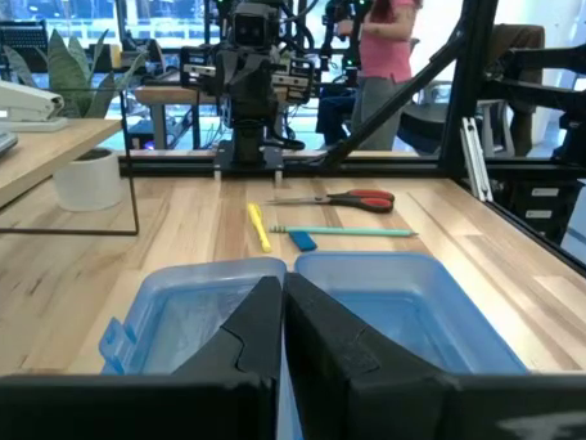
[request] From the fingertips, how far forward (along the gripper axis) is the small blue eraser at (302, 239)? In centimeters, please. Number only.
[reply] 37.5
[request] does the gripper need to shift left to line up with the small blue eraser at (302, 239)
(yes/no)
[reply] no
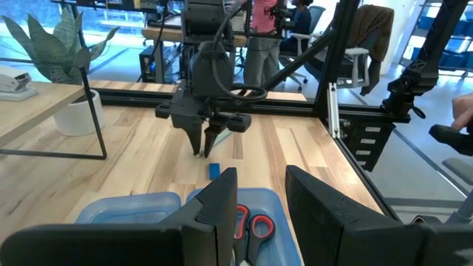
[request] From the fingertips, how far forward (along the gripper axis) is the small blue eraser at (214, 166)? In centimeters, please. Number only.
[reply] 31.4
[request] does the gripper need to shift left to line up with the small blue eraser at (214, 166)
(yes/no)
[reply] yes
